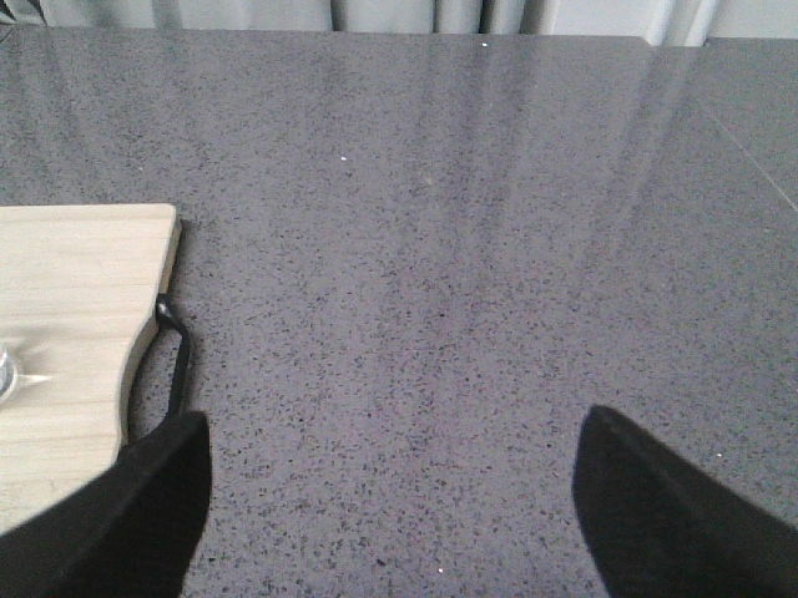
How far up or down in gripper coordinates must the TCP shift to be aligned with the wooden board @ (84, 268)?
down: 5 centimetres

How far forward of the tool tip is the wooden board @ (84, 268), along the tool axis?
24 centimetres

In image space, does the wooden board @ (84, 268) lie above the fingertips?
yes

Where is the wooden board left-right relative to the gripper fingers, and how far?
left: 18 centimetres

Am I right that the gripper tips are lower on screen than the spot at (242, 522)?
no

